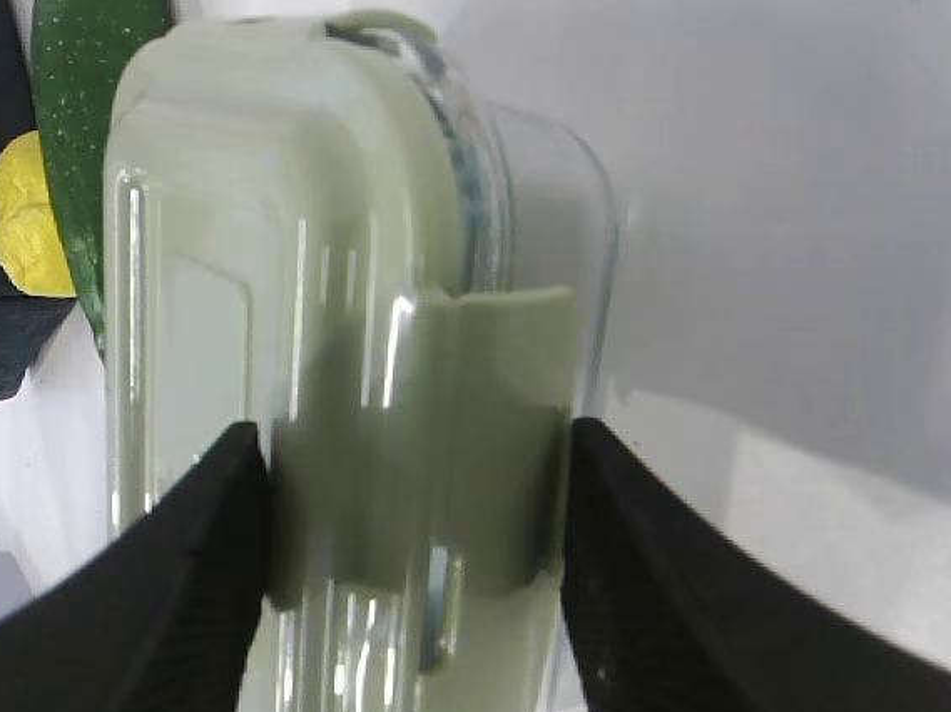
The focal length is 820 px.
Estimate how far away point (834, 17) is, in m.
0.108
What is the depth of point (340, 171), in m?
0.094
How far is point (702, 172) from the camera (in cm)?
12.6
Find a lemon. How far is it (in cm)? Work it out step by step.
Location: (24, 238)
Endpoints: (5, 148), (39, 294)
Size in pixels = √((39 - 5)² + (294 - 148)²) = 150 px
True size ≈ 5.1 cm
Distance from the camera = focal length × true size / size in pixels = 820 × 5.1 / 150 = 27.9 cm
